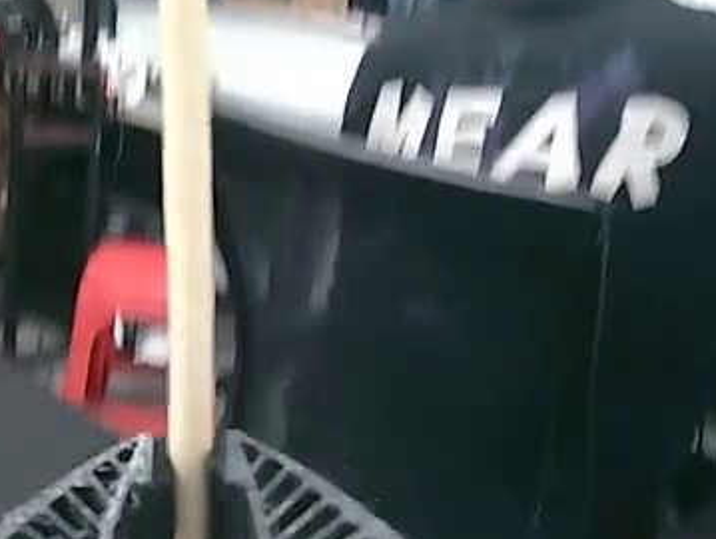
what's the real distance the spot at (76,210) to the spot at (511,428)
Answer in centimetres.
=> 153.0 centimetres.
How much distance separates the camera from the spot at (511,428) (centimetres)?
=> 68.4 centimetres.
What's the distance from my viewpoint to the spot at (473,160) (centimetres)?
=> 67.2 centimetres.
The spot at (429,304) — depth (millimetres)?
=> 683 millimetres.
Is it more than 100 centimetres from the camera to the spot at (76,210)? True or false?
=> True.
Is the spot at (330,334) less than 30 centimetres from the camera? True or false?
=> False.
